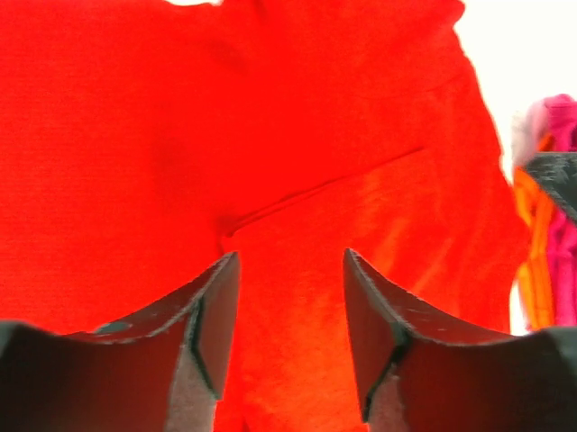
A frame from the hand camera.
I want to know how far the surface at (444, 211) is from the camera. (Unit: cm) 26.8
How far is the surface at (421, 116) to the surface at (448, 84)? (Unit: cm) 3.6
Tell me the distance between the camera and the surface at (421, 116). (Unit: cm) 24.7
